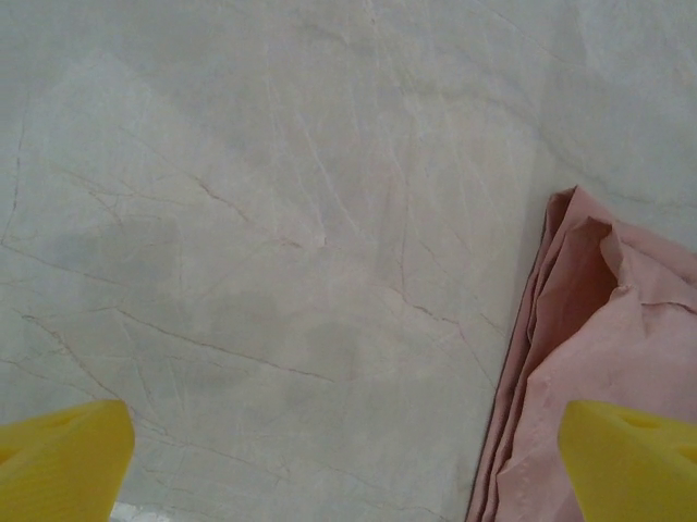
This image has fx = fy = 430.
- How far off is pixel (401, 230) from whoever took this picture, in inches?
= 7.8
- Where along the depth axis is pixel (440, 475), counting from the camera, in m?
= 0.210
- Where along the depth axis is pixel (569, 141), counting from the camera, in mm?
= 247
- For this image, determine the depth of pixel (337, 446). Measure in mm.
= 185
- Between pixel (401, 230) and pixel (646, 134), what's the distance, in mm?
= 206
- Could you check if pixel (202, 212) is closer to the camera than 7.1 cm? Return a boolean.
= False
